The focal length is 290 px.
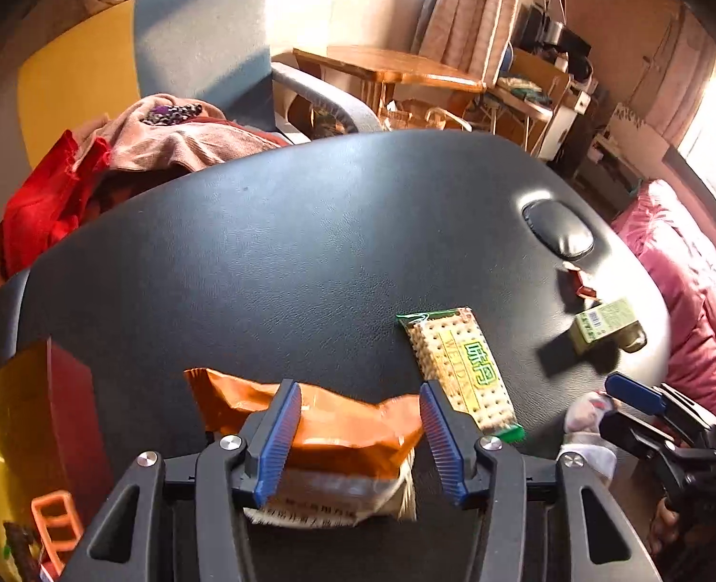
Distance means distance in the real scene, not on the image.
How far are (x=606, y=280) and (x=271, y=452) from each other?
442 mm

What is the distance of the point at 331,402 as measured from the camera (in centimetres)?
12.3

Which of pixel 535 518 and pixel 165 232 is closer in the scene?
pixel 535 518

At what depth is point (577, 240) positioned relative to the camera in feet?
1.113

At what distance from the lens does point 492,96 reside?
3.827 ft

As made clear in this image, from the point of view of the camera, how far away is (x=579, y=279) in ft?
0.853

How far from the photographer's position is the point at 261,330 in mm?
198

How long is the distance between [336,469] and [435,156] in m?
0.407

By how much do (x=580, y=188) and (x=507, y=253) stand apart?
88.74 inches

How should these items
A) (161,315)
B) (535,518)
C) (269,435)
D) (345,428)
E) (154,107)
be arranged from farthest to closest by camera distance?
(154,107) > (161,315) > (535,518) > (345,428) > (269,435)

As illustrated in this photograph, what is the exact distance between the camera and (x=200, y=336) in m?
0.188

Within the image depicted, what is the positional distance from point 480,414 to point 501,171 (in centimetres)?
39.4

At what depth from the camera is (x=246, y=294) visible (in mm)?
213

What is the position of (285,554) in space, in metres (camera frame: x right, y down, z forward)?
(-0.043, 0.150, 0.114)

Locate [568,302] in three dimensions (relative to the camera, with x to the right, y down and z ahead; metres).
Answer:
(0.228, 0.009, 0.258)

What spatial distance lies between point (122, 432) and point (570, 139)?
255.7 centimetres

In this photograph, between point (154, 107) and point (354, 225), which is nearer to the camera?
point (354, 225)

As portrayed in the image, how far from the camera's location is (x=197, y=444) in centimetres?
14.5

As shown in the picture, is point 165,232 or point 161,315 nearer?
point 161,315

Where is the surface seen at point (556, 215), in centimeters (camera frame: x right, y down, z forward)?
(30.2, -12.0, 36.4)

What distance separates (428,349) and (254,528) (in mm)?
159

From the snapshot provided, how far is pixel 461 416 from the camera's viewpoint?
0.290ft

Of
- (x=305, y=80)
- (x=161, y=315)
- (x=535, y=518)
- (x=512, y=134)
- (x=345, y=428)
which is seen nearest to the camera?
(x=345, y=428)
